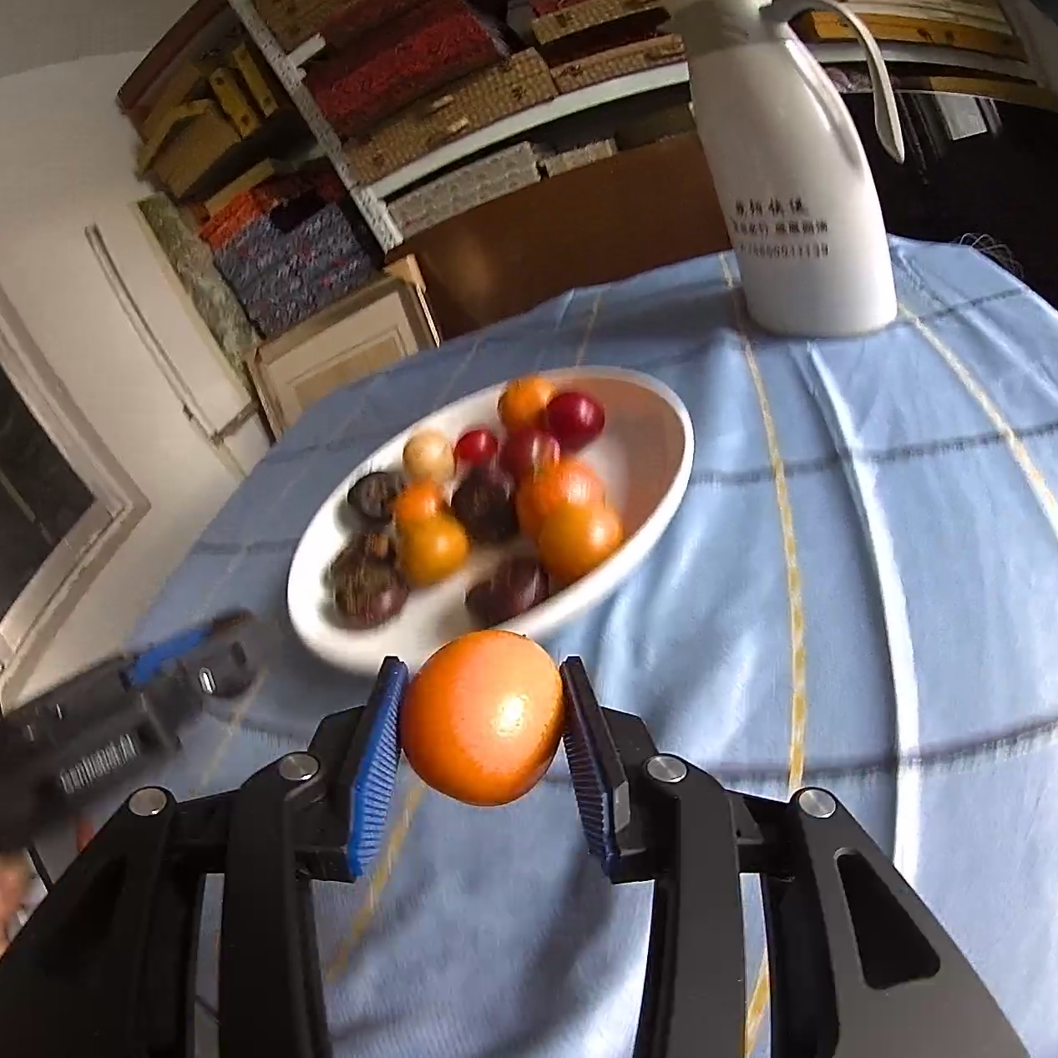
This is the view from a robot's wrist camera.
Question: How wide does the hand have to open to take the orange located at (483, 709), in centimeters? No need to be exact. Format: JSON
Answer: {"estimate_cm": 3}

Question: what's the real distance the blue checked cloth located at (905, 547) to the dark fruit located at (520, 584)
Answer in centimeters. No need to be exact. Format: JSON
Answer: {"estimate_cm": 18}

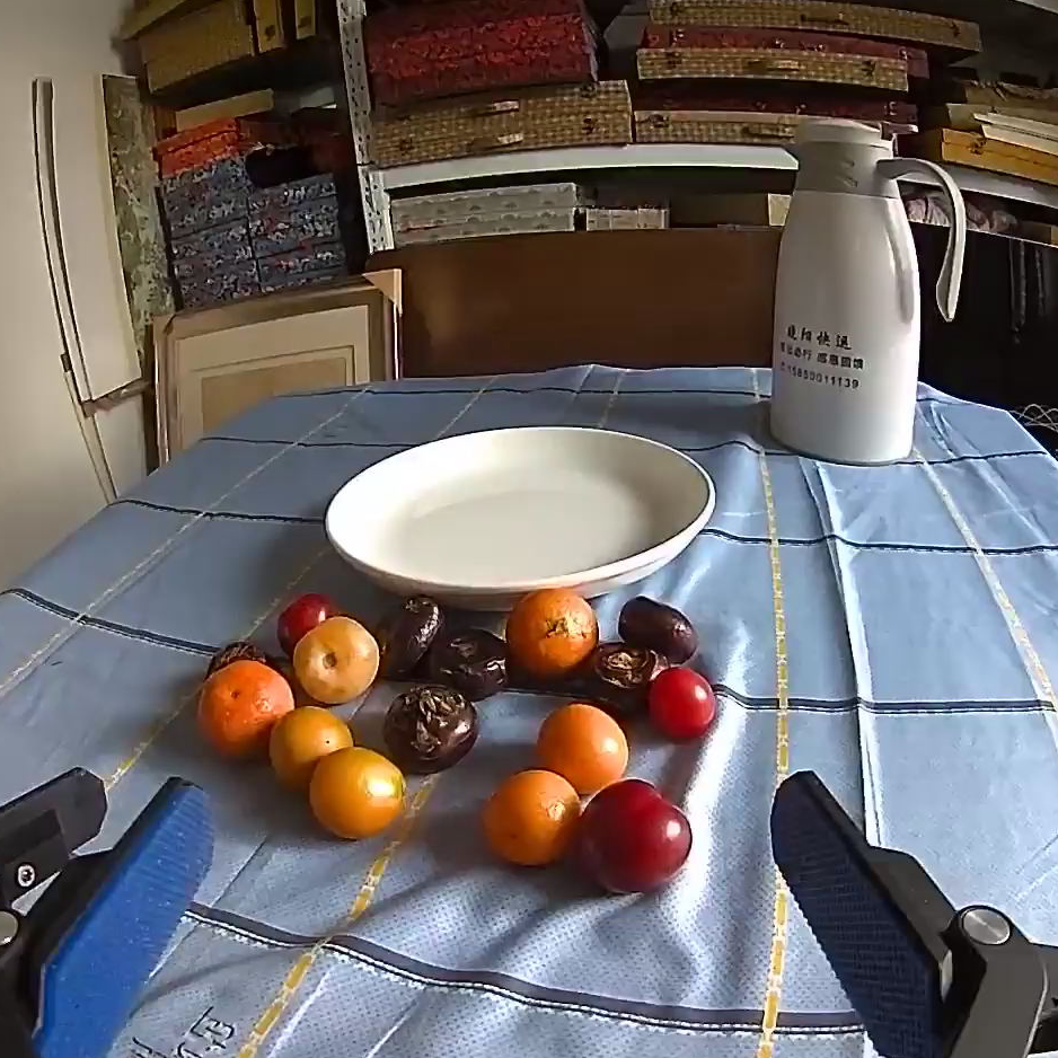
Question: what's the real distance the dark red apple located at (633, 832) to the orange located at (532, 812)
Answer in centimeters. No need to be exact. Format: JSON
Answer: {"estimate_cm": 4}

